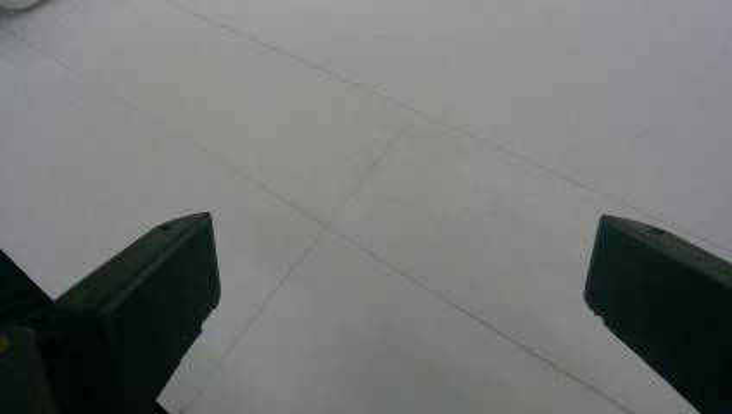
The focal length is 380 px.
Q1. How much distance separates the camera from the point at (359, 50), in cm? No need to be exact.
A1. about 26 cm

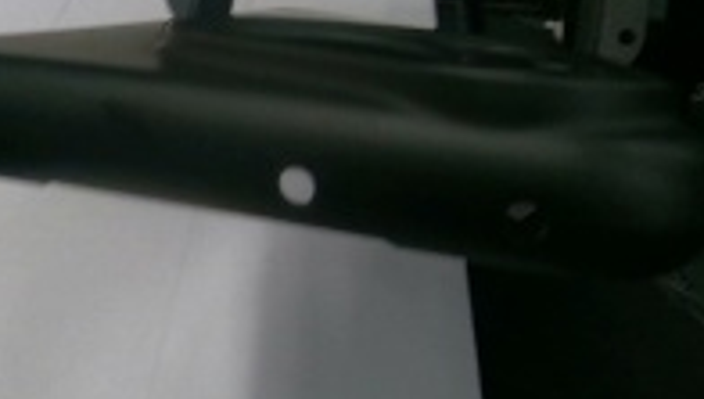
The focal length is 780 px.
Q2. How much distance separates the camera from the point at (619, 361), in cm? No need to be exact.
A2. about 31 cm

